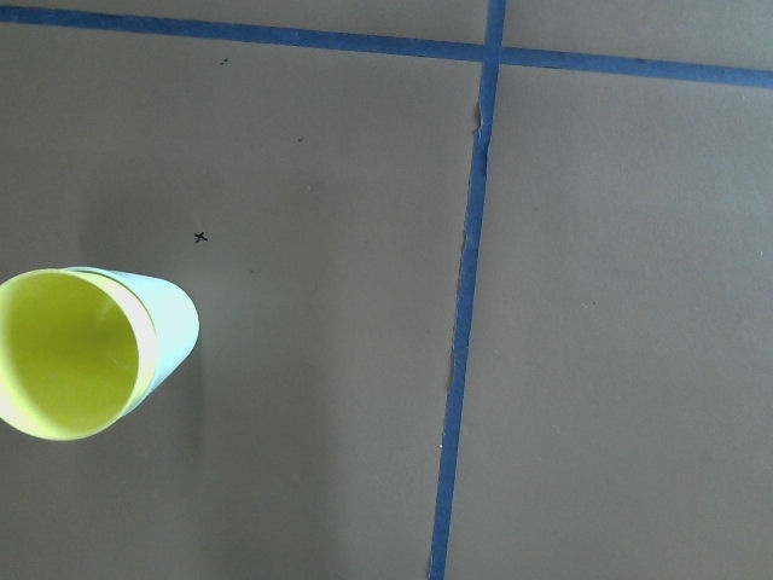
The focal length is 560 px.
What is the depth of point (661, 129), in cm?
33.4
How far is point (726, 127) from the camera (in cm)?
33.3
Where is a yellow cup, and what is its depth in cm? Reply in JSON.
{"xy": [92, 337], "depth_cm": 32.6}
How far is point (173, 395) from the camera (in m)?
0.350
